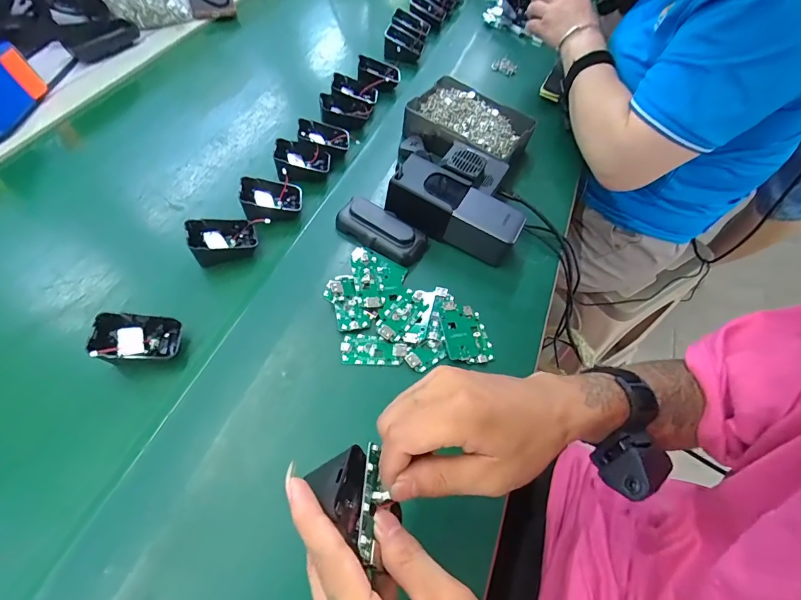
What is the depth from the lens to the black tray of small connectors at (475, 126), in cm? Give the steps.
Edge pixels: (409, 101), (524, 153)
Real size across the view ≈ 17.9 cm
Size in the image = √((524 - 409)² + (153 - 101)²) = 126 px
Focal length ≈ 400 px
Depth = focal length · real size / size in the image = 400 · 17.9 / 126 = 56.8 cm
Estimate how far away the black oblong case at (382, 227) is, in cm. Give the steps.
Edge pixels: (341, 209), (421, 257)
Real size across the view ≈ 10.9 cm
Size in the image = √((421 - 341)² + (257 - 209)²) = 93 px
Depth = focal length · real size / size in the image = 400 · 10.9 / 93 = 46.9 cm
